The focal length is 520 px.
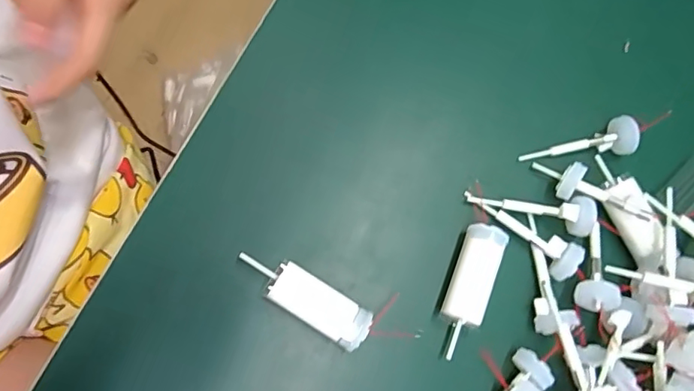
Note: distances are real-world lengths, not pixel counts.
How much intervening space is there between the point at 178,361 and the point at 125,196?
0.770ft

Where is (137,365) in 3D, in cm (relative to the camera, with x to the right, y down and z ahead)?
(-9.9, 8.0, 24.4)

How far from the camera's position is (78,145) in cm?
39.7

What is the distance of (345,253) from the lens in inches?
10.51

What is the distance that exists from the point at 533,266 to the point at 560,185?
0.05 meters

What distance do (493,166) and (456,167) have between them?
0.02m

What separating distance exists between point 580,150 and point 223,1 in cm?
102.2

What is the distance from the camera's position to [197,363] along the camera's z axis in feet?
0.82

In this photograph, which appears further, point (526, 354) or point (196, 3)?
point (196, 3)

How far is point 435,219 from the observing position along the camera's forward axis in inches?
11.02

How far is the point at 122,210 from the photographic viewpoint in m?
0.43

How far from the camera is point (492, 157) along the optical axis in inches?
11.72

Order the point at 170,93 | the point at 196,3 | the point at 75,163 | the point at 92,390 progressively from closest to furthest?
1. the point at 92,390
2. the point at 75,163
3. the point at 170,93
4. the point at 196,3

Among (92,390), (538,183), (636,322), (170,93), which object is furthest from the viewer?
(170,93)

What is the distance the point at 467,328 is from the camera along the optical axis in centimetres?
26.3

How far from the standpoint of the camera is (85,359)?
242 mm

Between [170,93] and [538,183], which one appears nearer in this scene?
[538,183]

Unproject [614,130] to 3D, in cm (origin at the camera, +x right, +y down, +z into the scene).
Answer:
(15.2, -3.7, 29.5)

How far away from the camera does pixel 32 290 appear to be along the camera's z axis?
0.39 meters

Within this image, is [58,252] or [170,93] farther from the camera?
[170,93]

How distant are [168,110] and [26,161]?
27.63 inches

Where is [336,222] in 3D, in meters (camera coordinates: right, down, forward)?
(-0.006, 0.014, 0.272)

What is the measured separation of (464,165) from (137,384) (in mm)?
201
